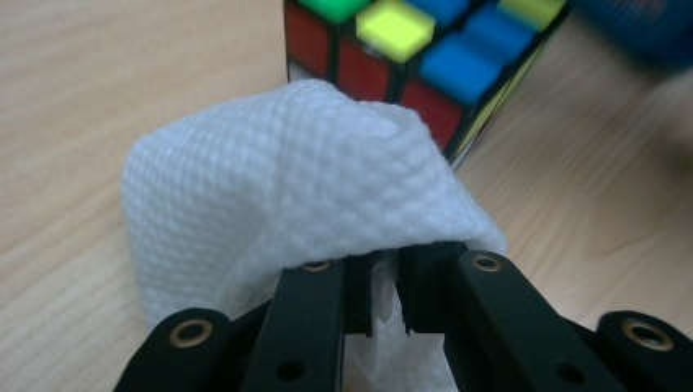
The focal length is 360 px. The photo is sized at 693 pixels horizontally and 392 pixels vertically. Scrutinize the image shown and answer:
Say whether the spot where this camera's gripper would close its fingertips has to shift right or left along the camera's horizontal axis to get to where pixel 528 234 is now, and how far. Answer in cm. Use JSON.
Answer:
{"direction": "right", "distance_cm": 5.5}

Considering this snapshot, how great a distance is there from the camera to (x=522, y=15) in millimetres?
91

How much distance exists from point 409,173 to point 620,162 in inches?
4.96

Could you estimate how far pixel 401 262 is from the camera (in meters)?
0.08

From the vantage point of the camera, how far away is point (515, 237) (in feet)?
0.41

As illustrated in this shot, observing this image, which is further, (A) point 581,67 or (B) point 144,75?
(A) point 581,67

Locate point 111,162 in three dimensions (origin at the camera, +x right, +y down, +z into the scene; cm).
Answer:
(-8.2, -1.2, 12.3)

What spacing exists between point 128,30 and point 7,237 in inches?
3.88

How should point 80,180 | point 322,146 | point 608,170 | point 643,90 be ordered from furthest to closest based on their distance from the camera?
point 643,90
point 608,170
point 80,180
point 322,146

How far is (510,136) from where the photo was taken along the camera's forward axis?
146 mm

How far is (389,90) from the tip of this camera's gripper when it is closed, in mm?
42

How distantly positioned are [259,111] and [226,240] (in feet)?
0.10

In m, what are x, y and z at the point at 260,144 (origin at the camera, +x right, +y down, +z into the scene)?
(-0.019, -0.011, 0.078)

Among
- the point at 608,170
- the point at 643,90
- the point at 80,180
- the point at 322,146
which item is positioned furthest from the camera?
the point at 643,90

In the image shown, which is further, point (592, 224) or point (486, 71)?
point (592, 224)

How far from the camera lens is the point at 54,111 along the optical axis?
0.13 m

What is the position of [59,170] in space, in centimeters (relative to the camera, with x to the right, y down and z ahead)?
(-9.8, -0.9, 12.0)

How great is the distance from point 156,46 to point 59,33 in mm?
41

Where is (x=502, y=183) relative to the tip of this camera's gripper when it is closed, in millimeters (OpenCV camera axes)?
(50, -12, 21)

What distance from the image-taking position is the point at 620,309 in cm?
11.5

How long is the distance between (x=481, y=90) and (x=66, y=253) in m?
0.12

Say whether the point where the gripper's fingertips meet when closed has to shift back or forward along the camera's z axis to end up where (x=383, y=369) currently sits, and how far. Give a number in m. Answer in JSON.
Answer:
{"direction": "back", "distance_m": 0.029}

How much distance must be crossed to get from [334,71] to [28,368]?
0.11 meters

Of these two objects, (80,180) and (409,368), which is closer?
(409,368)

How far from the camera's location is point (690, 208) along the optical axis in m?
0.14

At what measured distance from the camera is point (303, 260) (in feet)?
0.24

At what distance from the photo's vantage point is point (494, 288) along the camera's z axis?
6.2cm
